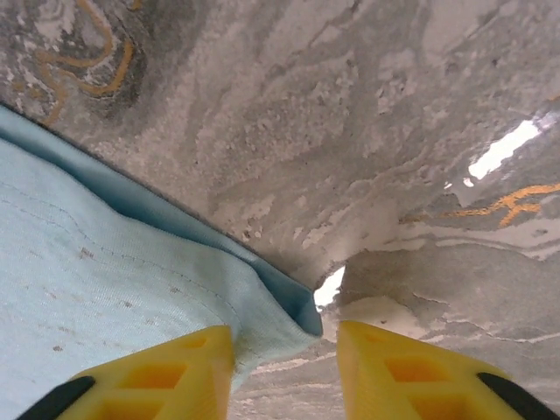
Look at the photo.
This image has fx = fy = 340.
How far does pixel [318, 276] lie from the point of view of this shot? Round it. Say it as you would aloud. Nine centimetres
Farther one, pixel [474, 138] or pixel [292, 269]? Pixel [292, 269]
Report the depth value at pixel [311, 360]. Round it. Say it as you would aloud. Eleven centimetres
Need the farther of pixel [42, 366] and pixel [406, 63] from the camera. Pixel [42, 366]
Find the distance between pixel [364, 59] and the camera. Round it. Say it as you would aloud. Seven centimetres
